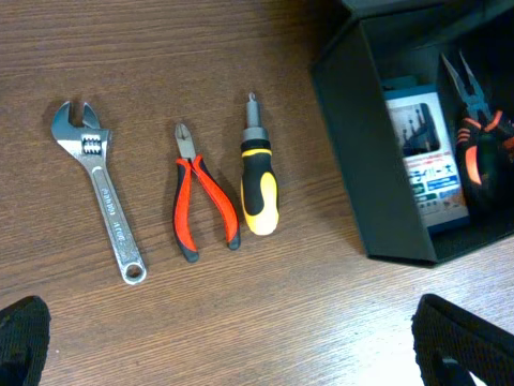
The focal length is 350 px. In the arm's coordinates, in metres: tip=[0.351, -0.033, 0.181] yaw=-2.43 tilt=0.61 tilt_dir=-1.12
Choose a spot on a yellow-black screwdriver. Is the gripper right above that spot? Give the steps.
Yellow-black screwdriver: pixel (258, 183)
Spot straight below the gripper: (196, 264)
Offset right in the picture ≈ 0.044 m
Offset up in the picture ≈ 0.064 m
Picture right, in the arm's axes = (cos(yaw), sin(yaw)) = (cos(-2.43), sin(-2.43)) = (-0.757, -0.653)
Picture up, in the arm's axes = (-sin(yaw), cos(yaw)) = (0.653, -0.757)
Move = offset right × picture right + offset up × picture up = 0.044 × (-0.757, -0.653) + 0.064 × (0.653, -0.757) = (0.008, -0.077) m
Target = tip + move = (0.351, -0.033) + (0.008, -0.077) = (0.359, -0.110) m
Length of the move = √(0.008² + (-0.077)²) = 0.077 m
Lined up (within 0.02 m)? 0.077 ≥ 0.02, so no
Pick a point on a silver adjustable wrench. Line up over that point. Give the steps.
Silver adjustable wrench: pixel (100, 192)
Spot straight below the gripper: (196, 264)
Offset right in the picture ≈ -0.076 m
Offset up in the picture ≈ 0.054 m
Picture right, in the arm's axes = (cos(yaw), sin(yaw)) = (cos(-2.43), sin(-2.43)) = (-0.757, -0.653)
Picture up, in the arm's axes = (-sin(yaw), cos(yaw)) = (0.653, -0.757)
Move = offset right × picture right + offset up × picture up = -0.076 × (-0.757, -0.653) + 0.054 × (0.653, -0.757) = (0.093, 0.009) m
Target = tip + move = (0.351, -0.033) + (0.093, 0.009) = (0.444, -0.024) m
Length of the move = √(0.093² + 0.009²) = 0.093 m
Lined up already (within 0.02 m)? 0.093 ≥ 0.02, so no
